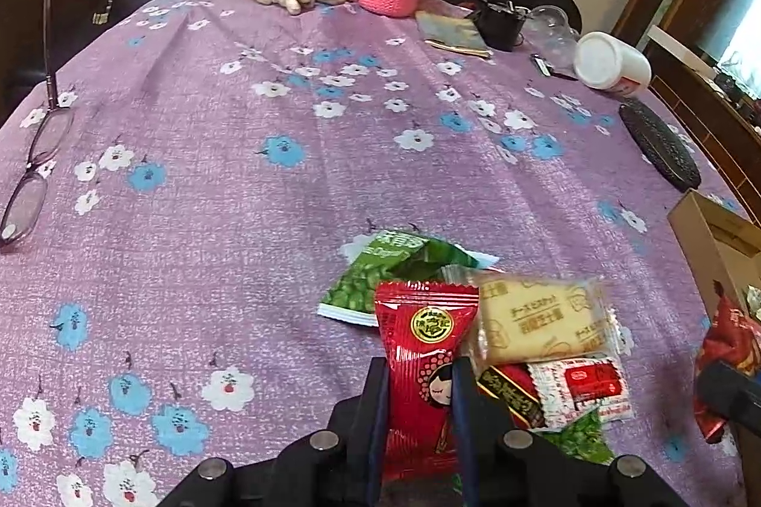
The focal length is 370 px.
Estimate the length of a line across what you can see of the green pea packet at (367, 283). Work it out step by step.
Physical size ≈ 6.3 cm
Opposite edges: (316, 311), (448, 241)
Apparent size = √((448 − 316)² + (311 − 241)²) = 149 px
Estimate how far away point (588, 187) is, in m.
0.245
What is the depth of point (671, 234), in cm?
27.9
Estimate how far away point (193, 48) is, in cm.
24.1
